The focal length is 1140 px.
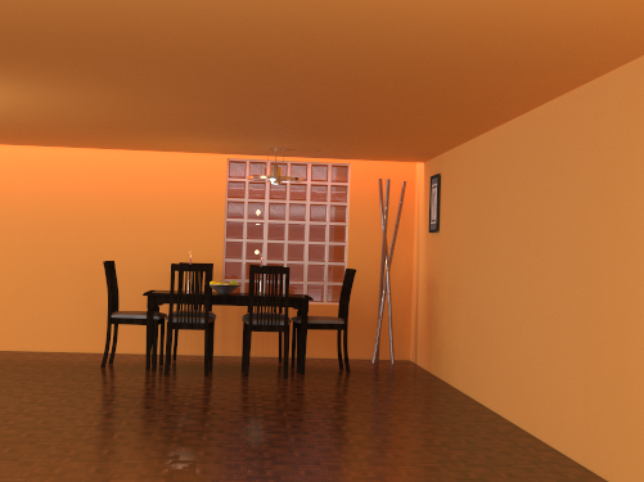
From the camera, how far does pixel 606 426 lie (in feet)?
15.5

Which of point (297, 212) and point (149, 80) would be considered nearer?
point (149, 80)

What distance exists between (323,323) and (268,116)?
241 centimetres

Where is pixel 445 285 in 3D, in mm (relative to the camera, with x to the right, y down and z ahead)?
(922, 335, 8499)

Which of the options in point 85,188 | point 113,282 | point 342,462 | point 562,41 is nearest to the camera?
point 562,41

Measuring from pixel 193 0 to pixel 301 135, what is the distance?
13.5 feet

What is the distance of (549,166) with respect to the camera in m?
5.72

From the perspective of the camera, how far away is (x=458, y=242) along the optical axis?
317 inches

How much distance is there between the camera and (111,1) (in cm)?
383

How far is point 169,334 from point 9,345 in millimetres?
2168

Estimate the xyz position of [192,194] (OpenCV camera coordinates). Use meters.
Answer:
(-1.12, -0.40, 9.94)

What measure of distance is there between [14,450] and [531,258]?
275cm

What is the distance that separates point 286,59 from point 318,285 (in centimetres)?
533

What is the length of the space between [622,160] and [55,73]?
2689 mm

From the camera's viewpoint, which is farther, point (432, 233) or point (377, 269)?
point (377, 269)

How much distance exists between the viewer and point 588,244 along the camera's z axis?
5046 mm

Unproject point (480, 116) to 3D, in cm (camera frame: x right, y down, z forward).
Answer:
(90, -71, 645)

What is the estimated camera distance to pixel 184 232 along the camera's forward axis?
9.94 m

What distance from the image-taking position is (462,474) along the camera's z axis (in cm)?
475

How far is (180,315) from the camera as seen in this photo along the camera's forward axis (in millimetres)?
8335

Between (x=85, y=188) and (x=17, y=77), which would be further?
(x=85, y=188)

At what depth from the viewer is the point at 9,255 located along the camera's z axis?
983cm

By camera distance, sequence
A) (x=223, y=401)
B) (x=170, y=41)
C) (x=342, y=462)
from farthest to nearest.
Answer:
(x=223, y=401), (x=342, y=462), (x=170, y=41)
